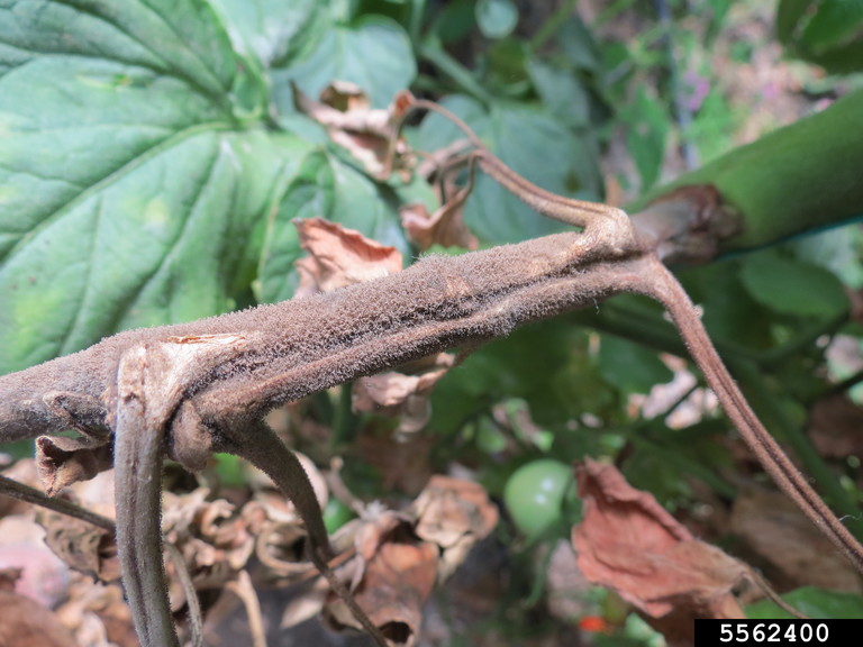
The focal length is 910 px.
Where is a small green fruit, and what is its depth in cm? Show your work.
Location: (537, 494)
Opposite edges: (520, 531), (554, 461)
Span in the image = sqrt((554 - 520)^2 + (531 - 461)^2) = 78 px
True span ≈ 2.6 cm
Distance = focal length * true span / span in the image = 910 * 2.6 / 78 = 30.3 cm
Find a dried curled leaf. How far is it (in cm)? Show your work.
Location: (648, 552)
Opposite edges: (579, 493), (741, 617)
Span in the image = sqrt((741 - 579)^2 + (617 - 493)^2) = 204 px
True span ≈ 4.9 cm
Distance = focal length * true span / span in the image = 910 * 4.9 / 204 = 21.9 cm
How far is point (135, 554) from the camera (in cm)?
15.9
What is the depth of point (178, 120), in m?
0.233
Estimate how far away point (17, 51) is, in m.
0.210
